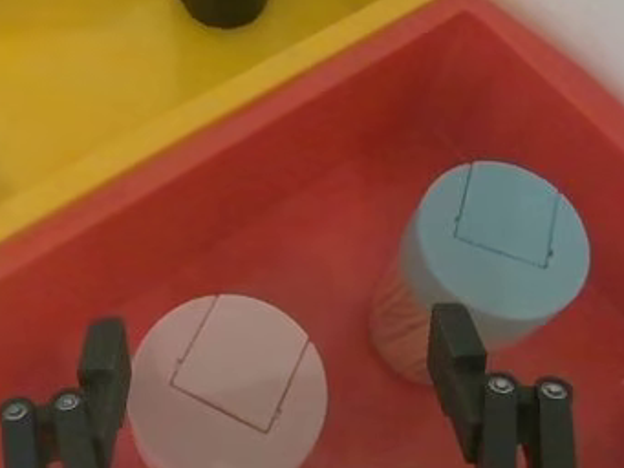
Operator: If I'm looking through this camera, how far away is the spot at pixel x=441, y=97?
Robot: 0.294 m
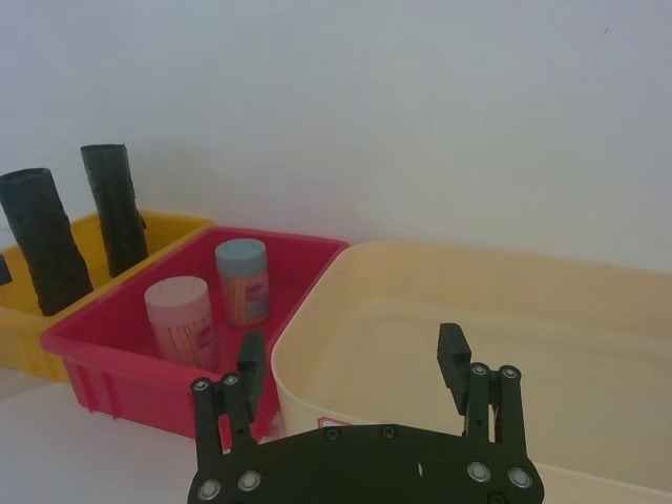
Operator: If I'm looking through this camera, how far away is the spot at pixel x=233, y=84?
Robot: 0.444 m
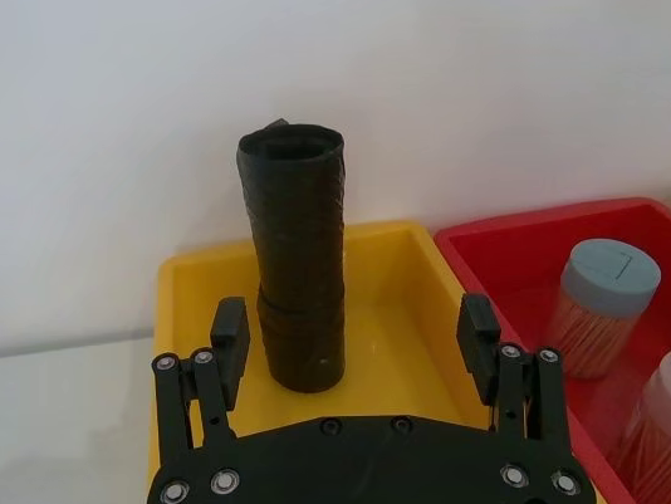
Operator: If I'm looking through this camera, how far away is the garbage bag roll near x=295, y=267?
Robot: 0.256 m
